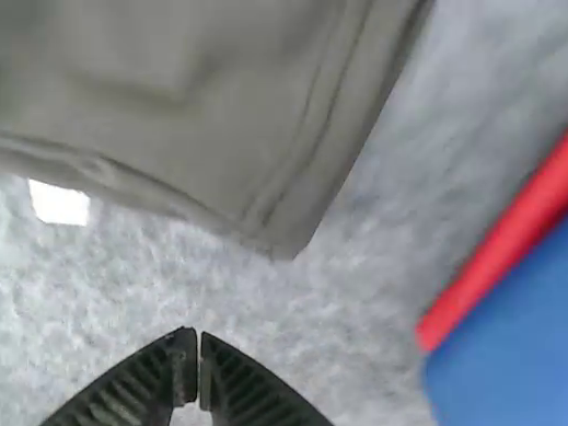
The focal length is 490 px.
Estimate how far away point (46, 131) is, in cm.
15.8
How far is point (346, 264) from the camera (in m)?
0.176
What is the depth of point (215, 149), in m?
0.157
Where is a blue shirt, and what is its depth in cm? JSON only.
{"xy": [518, 395], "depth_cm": 13.2}
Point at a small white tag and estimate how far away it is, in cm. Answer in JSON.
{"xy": [59, 202], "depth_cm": 17.1}
